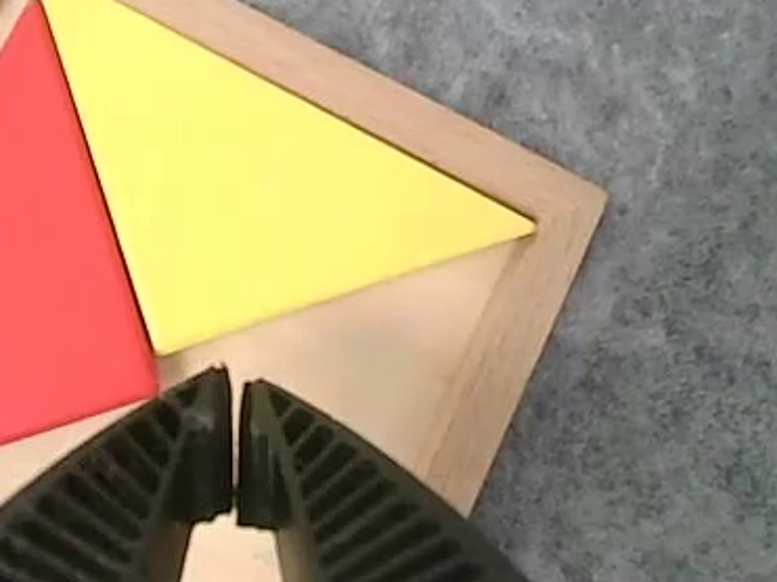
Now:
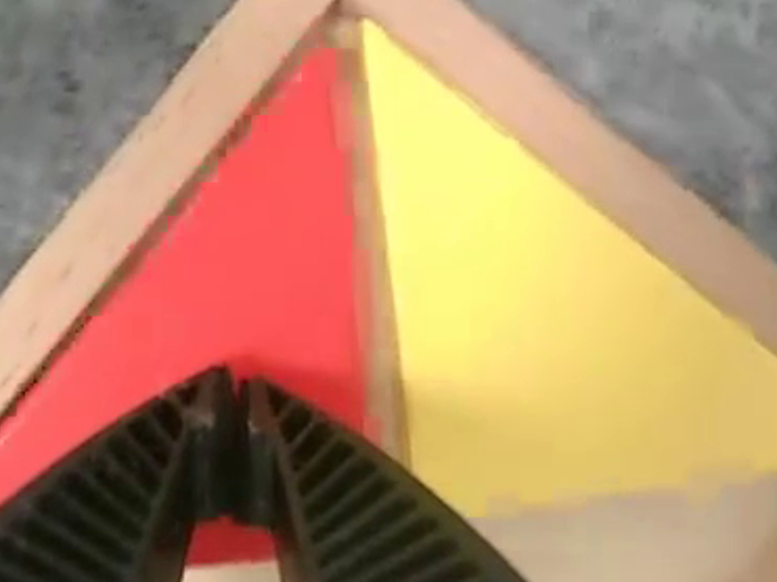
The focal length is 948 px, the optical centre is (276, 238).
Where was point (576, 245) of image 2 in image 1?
[238, 101]
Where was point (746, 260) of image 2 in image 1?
[378, 88]
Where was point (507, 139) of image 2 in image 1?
[164, 30]
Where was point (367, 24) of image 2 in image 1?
out of view
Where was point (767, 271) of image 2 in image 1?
[397, 93]
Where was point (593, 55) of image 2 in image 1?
out of view
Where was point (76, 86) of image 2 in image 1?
out of view
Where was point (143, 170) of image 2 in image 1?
out of view
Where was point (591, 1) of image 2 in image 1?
out of view
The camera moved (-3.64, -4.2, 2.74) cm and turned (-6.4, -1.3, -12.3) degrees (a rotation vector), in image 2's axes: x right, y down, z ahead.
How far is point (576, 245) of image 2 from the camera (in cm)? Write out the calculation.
Match in image 1: (238, 101)
Lens distortion: small
Corrected for the turn = (238, 101) rotated by (6.4, 1.3, 12.3) degrees = (301, -11)
Disparity in x = 301 - 576 = -275 px
Pixels from centre = 301 - 276 = 25 px
Depth = (focal length * move right - pixels from centre * move ahead) / disparity = (948 * (-3.64) - 25 * 2.74) / (-275) = (-3450.72 - 68.5) / (-275) = -3519.22 / (-275) = 12.8 cm
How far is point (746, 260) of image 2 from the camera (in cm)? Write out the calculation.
Match in image 1: (378, 88)
Lens distortion: small
Corrected for the turn = (378, 88) rotated by (6.4, 1.3, 12.3) degrees = (444, 6)
Disparity in x = 444 - 746 = -302 px
Pixels from centre = 444 - 276 = 168 px
Depth = (focal length * move right - pixels from centre * move ahead) / disparity = (948 * (-3.64) - 168 * 2.74) / (-302) = (-3450.72 - 460.32) / (-302) = -3911.04 / (-302) = 13.0 cm
